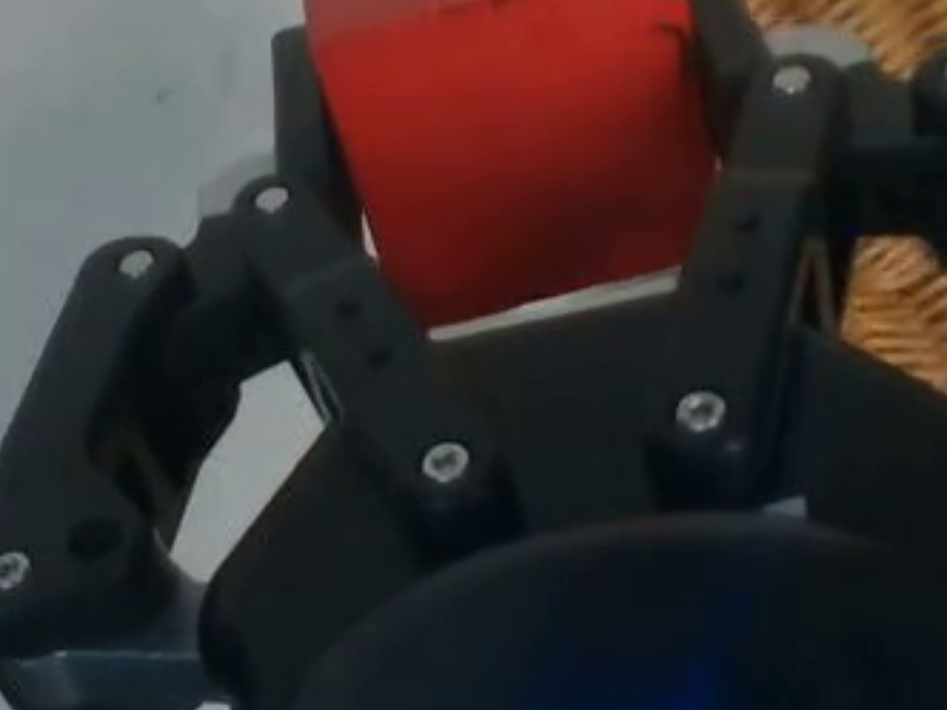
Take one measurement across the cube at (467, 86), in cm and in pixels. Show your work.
True size ≈ 4.2 cm
Endpoints: (334, 122), (696, 27)
Size in pixels = √((696 - 334)² + (122 - 27)²) = 374 px
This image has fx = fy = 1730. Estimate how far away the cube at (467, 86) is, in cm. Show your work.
Depth = focal length × true size / size in pixels = 1730 × 4.2 / 374 = 19.4 cm
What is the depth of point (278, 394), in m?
0.45
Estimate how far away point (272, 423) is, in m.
0.46
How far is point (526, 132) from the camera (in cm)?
20.3
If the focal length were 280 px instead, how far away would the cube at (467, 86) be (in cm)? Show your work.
Depth = focal length × true size / size in pixels = 280 × 4.2 / 374 = 3.1 cm
